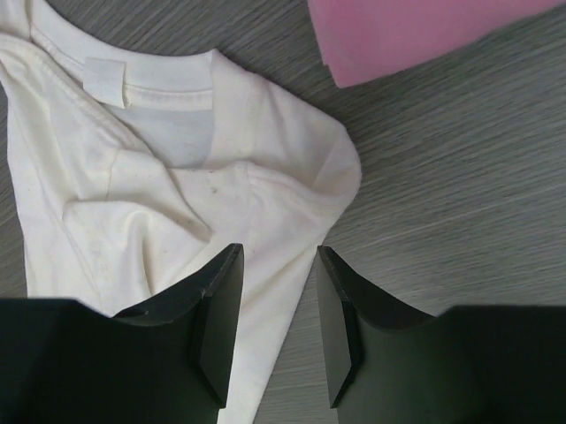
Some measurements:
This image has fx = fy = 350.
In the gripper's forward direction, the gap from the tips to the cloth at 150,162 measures 3.2 in.
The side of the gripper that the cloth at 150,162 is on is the left.
